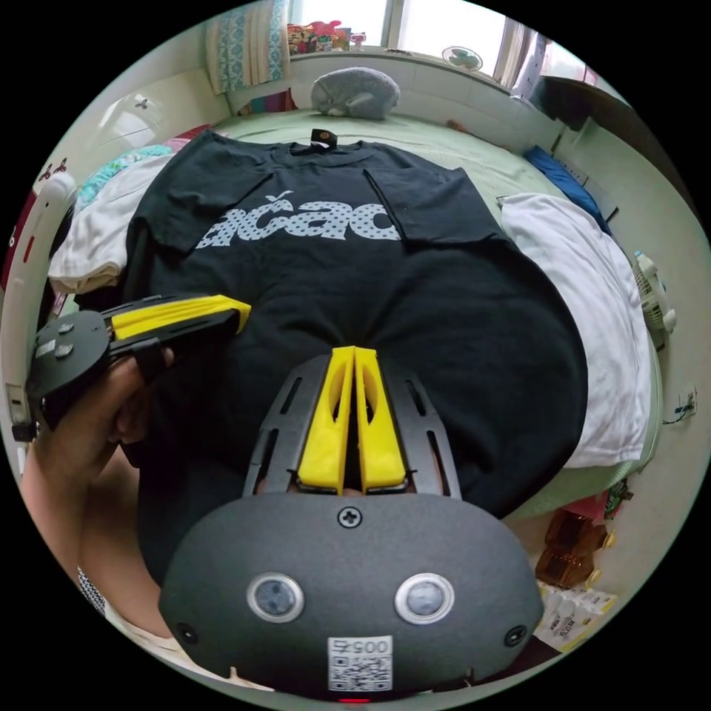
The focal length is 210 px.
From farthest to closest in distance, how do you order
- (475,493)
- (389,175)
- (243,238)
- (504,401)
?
(389,175) > (243,238) > (504,401) > (475,493)

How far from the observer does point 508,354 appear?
16.5cm

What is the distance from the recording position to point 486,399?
155 millimetres

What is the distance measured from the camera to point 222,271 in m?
0.203

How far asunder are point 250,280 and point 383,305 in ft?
0.476

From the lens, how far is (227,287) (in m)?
0.195

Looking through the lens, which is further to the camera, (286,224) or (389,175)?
(389,175)

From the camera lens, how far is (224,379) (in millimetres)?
161

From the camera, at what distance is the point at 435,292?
0.194 m

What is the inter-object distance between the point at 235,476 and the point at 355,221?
0.306m

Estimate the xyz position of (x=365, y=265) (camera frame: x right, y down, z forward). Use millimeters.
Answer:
(7, -101, 207)

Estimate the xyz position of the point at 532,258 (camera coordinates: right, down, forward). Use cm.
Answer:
(21.0, -12.3, 17.9)

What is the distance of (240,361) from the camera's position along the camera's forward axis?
0.544ft

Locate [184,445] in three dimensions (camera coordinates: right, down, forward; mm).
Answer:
(-163, 79, 144)

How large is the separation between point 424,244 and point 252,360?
0.222m

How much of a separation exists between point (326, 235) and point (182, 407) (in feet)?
0.802

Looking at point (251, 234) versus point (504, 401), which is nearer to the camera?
point (504, 401)

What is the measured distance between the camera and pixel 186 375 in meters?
0.160

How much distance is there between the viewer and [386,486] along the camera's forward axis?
60mm

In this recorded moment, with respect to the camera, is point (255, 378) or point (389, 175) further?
point (389, 175)

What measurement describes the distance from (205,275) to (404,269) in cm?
23.5

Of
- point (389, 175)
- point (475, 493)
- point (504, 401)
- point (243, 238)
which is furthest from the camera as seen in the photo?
point (389, 175)

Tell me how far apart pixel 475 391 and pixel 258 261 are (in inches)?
10.25
